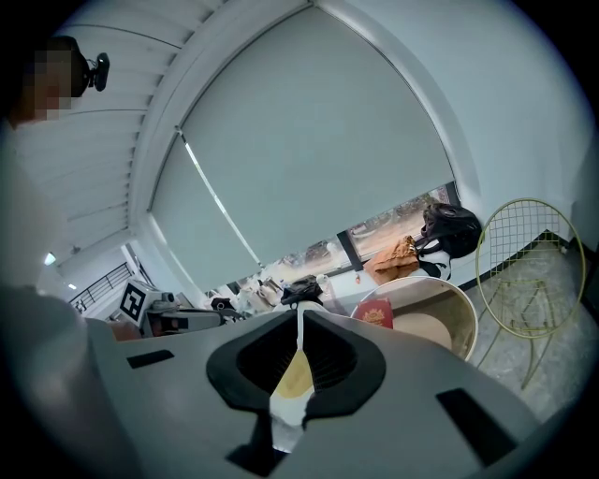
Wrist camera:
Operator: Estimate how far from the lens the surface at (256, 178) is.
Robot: about 1.03 m
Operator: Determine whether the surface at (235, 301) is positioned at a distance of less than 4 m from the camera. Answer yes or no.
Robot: yes
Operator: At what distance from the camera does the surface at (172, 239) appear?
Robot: about 1.81 m
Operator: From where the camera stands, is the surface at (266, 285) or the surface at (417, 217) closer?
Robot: the surface at (417, 217)
